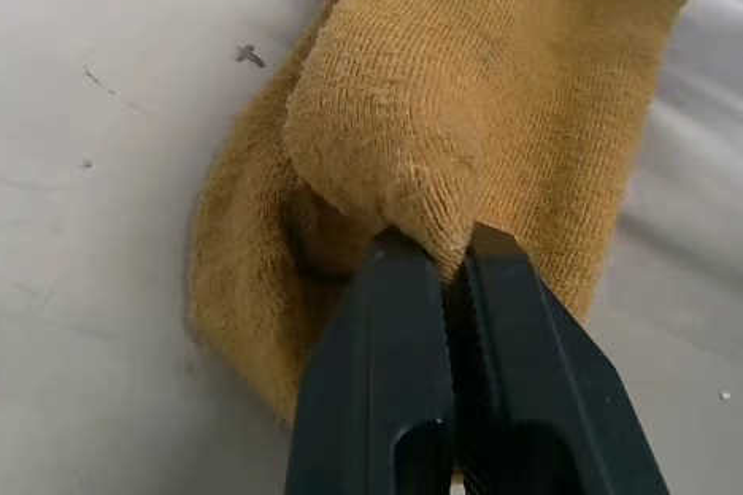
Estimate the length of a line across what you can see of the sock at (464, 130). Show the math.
Actual span ≈ 8.3 cm
Edge pixels: (276, 71), (628, 182)
Span in the image = √((628 - 276)² + (182 - 71)²) = 369 px
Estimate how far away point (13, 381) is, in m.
0.099
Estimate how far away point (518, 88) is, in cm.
13.6
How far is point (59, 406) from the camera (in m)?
0.099
